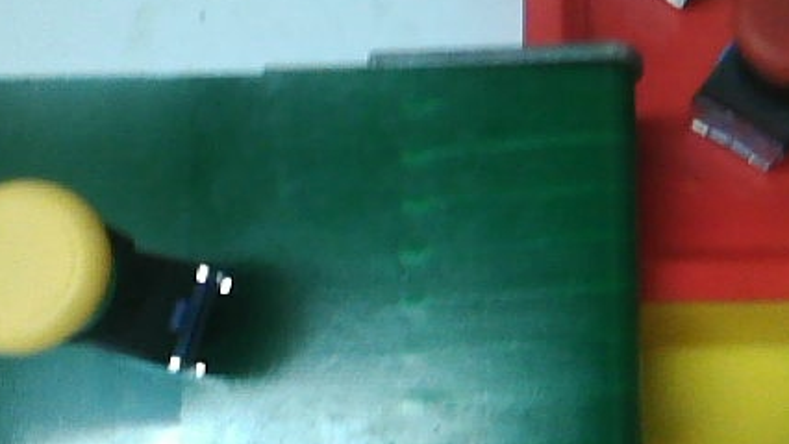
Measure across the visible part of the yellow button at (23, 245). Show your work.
Real size ≈ 3.8 cm
Opposite edges: (23, 180), (23, 354)
Apparent size = 354 − 180 = 174 px
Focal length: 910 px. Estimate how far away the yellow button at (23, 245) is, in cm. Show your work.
Distance = focal length × real size ÷ apparent size = 910 × 3.8 ÷ 174 = 19.9 cm
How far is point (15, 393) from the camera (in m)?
0.266
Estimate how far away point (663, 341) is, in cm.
31.3
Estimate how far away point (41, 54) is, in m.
0.358
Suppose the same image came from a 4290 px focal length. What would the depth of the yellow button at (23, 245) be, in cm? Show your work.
Distance = focal length × real size ÷ apparent size = 4290 × 3.8 ÷ 174 = 93.7 cm
